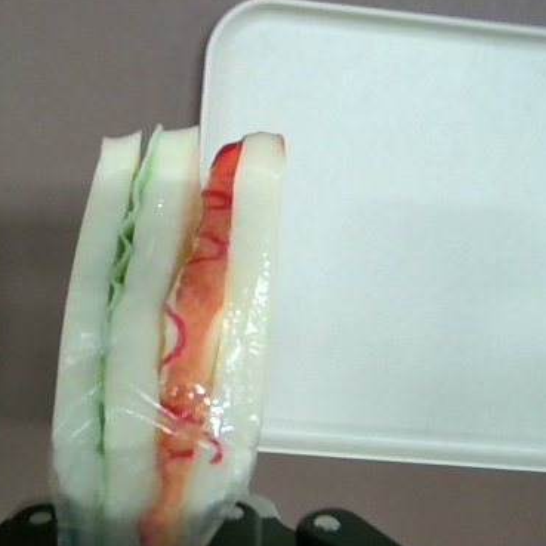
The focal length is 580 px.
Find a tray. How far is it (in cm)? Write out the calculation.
Pixel: (487, 278)
Edge pixels: (437, 462), (468, 21)
Apparent size = sqrt((468 - 437)^2 + (462 - 21)^2) = 442 px
Actual size: about 27.4 cm
Depth = focal length * actual size / apparent size = 580 * 27.4 / 442 = 36.0 cm
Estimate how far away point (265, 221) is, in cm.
14.9
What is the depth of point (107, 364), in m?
0.131
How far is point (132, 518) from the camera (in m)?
0.120
